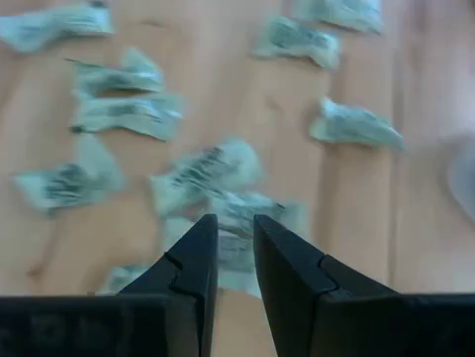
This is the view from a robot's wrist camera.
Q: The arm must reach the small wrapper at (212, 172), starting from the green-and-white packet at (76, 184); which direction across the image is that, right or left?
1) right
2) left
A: 1)
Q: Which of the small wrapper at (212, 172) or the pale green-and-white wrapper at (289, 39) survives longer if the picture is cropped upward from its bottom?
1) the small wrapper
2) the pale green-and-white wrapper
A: 2)
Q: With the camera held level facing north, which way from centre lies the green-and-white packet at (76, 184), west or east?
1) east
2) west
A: 2)
